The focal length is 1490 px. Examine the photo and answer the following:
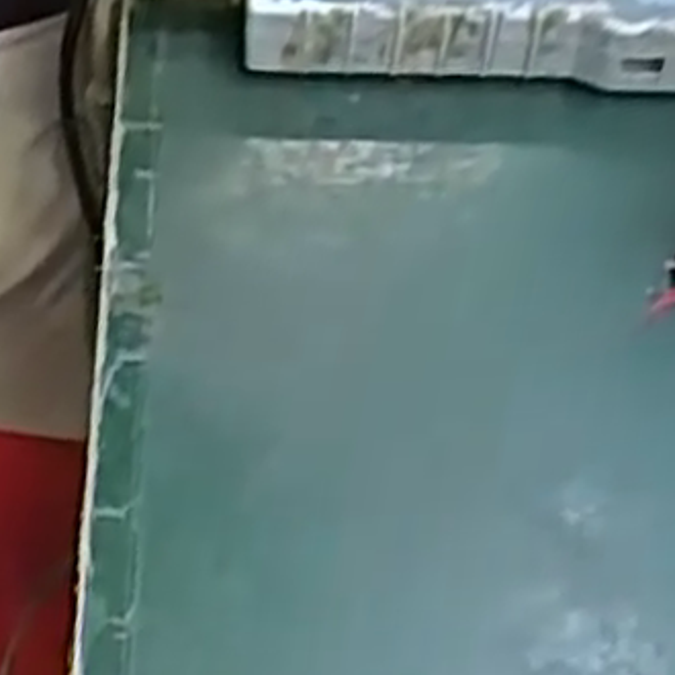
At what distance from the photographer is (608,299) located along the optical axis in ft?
1.568

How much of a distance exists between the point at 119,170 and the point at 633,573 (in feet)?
0.711

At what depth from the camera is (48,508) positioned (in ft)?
2.742

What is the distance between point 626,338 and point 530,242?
0.046 meters

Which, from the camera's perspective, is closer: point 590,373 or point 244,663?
point 244,663

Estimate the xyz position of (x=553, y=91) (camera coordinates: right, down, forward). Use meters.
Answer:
(0.077, -0.088, 0.552)

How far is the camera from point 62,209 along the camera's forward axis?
70.3 cm

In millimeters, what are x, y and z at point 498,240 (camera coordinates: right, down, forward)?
(51, -31, 490)

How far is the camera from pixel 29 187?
2.288 feet

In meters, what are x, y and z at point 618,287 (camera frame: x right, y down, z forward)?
(0.088, -0.015, 0.480)

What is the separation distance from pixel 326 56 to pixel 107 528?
214 mm

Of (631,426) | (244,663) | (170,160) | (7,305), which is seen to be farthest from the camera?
(7,305)

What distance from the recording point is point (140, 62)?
0.560 meters

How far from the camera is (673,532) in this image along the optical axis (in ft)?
1.381

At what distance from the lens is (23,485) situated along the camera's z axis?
2.715ft

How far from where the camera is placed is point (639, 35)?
53.8 cm

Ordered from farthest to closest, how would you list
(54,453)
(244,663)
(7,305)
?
(54,453), (7,305), (244,663)

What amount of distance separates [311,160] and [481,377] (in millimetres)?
106

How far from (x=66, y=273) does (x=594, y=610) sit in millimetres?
376

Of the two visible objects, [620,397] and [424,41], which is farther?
[424,41]

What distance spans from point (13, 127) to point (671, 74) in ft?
1.045

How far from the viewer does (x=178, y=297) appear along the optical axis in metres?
0.461
